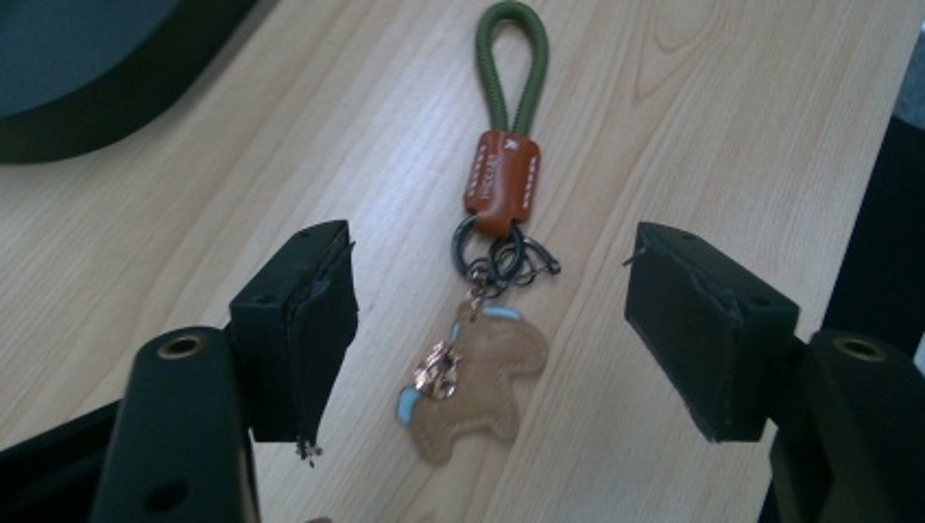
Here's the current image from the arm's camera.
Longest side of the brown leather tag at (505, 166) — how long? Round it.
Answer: Around 4 centimeters.
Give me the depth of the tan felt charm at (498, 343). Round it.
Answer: Around 17 centimeters.
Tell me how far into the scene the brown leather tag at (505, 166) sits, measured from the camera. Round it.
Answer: Around 18 centimeters.
